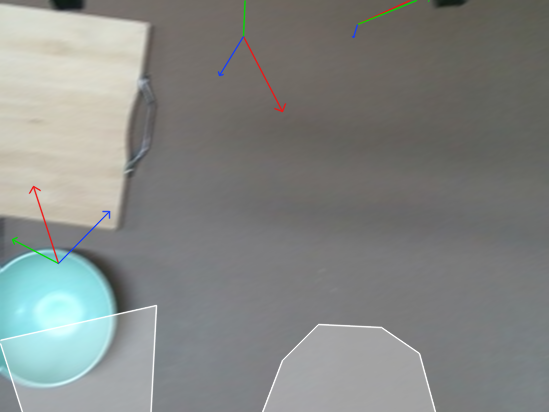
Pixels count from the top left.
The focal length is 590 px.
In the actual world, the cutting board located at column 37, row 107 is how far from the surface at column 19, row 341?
251 mm.
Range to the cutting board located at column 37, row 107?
623 mm.
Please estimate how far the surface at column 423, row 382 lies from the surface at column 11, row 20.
599 mm.
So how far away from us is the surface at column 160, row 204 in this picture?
633 mm.
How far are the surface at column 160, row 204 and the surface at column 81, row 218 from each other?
86 mm.
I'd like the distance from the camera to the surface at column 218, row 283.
627 mm.
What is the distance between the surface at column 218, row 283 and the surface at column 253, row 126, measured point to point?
177 mm.
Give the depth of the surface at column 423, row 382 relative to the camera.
638 mm.
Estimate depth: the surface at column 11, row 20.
633 mm.
